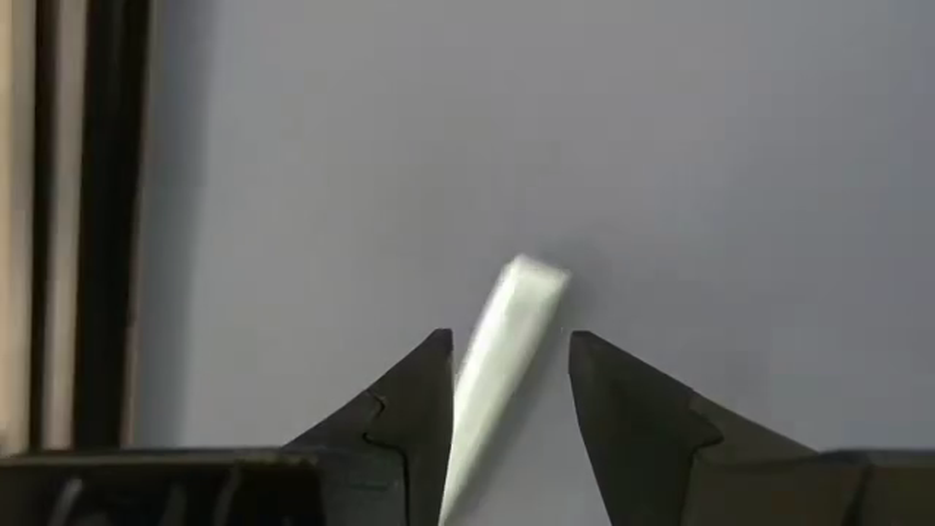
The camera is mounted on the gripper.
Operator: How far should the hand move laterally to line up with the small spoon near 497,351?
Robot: 0.3 cm left
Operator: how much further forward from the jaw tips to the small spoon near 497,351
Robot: 1.6 cm
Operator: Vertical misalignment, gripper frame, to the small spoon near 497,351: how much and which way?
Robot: 1.0 cm down
